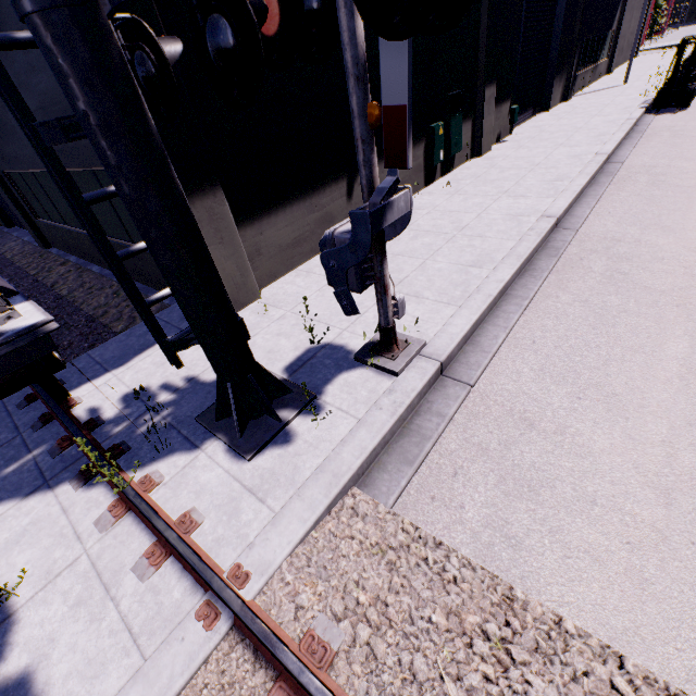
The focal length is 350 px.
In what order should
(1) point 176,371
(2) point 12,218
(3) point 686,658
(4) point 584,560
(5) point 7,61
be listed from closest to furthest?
1. (3) point 686,658
2. (4) point 584,560
3. (1) point 176,371
4. (5) point 7,61
5. (2) point 12,218

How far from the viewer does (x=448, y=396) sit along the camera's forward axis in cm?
412

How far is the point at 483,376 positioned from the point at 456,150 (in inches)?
360

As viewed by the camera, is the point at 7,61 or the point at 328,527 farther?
the point at 7,61

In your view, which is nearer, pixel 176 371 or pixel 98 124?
pixel 98 124

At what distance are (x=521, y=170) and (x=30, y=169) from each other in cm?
1289

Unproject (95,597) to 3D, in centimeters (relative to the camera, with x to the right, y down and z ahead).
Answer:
(-205, 203, 283)

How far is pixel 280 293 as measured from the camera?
6520 millimetres

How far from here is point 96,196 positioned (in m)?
2.77

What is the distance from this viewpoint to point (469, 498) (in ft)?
10.5

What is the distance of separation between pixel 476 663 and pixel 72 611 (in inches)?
121

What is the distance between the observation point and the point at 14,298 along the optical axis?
14.3 ft

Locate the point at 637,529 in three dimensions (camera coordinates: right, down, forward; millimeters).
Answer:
(2333, 1457, 2801)

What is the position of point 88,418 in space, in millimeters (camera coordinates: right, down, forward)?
(-3433, 928, 4605)

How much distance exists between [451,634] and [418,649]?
0.25 metres

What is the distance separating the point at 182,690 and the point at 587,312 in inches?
235

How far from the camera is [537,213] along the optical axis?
7414 mm

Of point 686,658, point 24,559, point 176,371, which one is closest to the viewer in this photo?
point 686,658

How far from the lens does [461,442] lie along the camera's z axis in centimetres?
369

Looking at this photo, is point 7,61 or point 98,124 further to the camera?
point 7,61

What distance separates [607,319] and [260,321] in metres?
5.16

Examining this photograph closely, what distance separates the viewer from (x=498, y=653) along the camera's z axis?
2.26 m

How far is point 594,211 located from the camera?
7.66 metres
